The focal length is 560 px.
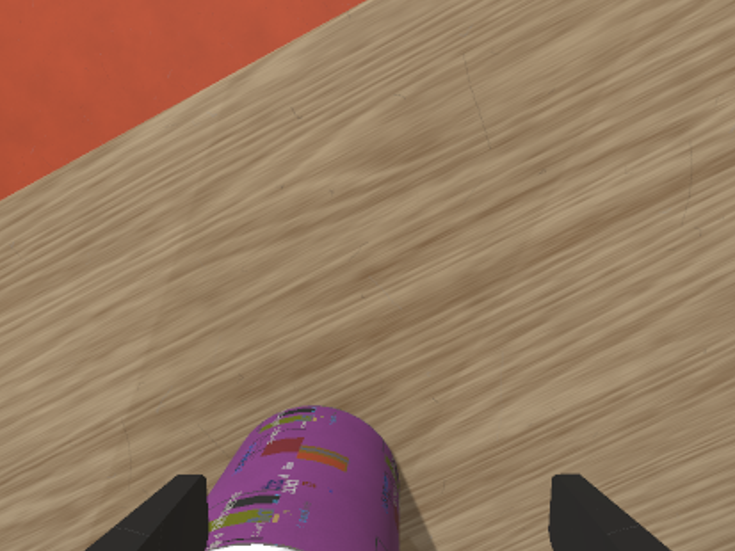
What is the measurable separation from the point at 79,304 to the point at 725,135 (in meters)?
0.27

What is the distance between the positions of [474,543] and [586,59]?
21.1 centimetres

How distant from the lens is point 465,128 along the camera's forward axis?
8.96 inches

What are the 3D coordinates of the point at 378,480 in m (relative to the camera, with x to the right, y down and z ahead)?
(0.004, 0.075, 0.201)

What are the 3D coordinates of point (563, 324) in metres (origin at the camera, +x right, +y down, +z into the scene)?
(0.083, 0.021, 0.234)

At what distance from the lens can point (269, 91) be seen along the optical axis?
0.755ft

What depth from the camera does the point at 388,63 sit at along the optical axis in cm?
22.6

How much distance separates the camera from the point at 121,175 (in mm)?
238

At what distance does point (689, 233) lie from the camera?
227mm

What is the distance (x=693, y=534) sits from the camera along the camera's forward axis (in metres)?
0.24

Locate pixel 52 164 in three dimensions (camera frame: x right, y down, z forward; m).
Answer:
(-0.476, -0.166, 0.897)

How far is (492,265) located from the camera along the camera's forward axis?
0.765ft

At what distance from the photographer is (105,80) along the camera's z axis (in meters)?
0.88

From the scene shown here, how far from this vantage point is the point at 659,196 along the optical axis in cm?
22.6
